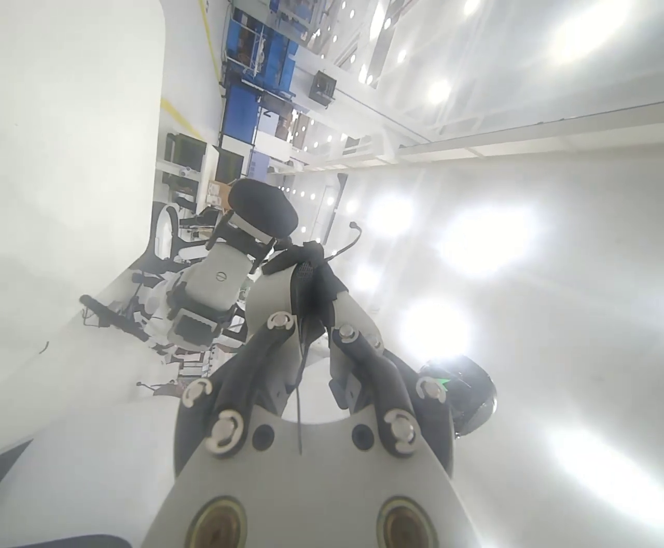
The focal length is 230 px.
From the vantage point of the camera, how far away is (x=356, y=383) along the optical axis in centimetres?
8.2

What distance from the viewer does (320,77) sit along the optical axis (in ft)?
14.058

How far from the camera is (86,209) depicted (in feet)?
1.268

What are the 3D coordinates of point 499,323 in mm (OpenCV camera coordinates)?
(2556, 724, 3279)

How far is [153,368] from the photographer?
3.858 m

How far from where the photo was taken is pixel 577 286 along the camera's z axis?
2.660 m

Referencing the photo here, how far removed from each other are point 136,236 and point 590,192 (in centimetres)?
419.3

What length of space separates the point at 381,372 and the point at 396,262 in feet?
16.571

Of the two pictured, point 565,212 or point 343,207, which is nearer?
point 565,212

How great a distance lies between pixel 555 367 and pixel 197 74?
579.5cm

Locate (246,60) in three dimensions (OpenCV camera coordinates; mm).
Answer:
(-1334, -3878, 4250)

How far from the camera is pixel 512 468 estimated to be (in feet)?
9.854

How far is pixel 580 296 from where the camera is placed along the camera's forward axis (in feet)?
8.636

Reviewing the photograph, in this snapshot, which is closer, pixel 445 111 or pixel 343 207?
pixel 445 111

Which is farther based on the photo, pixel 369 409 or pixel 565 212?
pixel 565 212

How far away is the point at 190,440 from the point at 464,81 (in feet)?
17.784

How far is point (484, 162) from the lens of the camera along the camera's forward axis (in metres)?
3.711
